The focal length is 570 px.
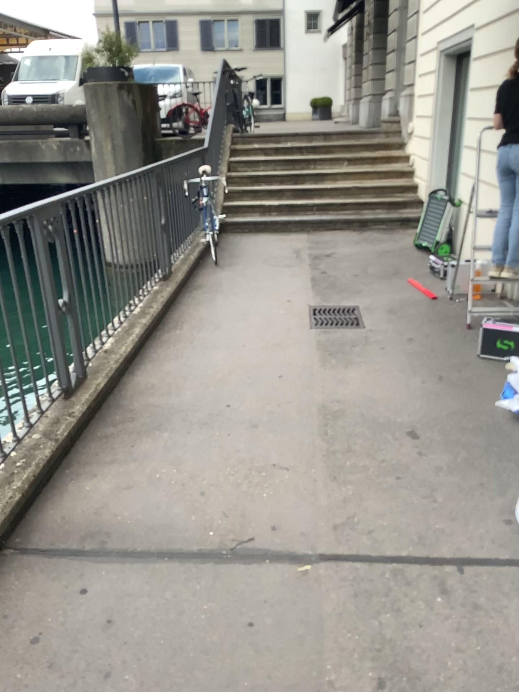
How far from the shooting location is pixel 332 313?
15.2 ft

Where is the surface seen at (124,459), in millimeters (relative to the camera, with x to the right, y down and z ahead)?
(-642, 580, 2719)

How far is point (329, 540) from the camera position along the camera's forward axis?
216cm

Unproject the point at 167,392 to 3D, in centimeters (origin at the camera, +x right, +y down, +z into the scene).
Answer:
(-54, 32, 340)

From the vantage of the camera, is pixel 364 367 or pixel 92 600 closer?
pixel 92 600

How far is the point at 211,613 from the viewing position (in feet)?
6.09

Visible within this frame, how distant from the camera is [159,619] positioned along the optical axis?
1839 millimetres

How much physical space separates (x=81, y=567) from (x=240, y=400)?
141 cm

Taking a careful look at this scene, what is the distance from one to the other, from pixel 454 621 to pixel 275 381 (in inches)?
74.2

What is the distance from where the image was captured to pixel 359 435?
288cm

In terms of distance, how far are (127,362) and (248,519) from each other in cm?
187

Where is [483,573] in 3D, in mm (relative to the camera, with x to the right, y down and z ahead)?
(785, 817, 1977)

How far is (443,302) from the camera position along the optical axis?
15.9ft

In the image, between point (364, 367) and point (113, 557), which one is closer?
point (113, 557)

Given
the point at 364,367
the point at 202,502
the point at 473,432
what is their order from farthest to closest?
the point at 364,367 → the point at 473,432 → the point at 202,502

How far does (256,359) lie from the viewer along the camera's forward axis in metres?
3.82

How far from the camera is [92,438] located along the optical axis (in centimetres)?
292

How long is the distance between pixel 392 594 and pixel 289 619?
1.19 feet

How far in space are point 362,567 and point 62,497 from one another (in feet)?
4.22

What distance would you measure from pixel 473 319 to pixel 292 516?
260cm

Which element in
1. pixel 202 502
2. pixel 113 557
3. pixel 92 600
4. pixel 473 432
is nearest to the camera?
pixel 92 600

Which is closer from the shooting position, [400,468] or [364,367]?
[400,468]

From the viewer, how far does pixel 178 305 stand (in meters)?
4.96
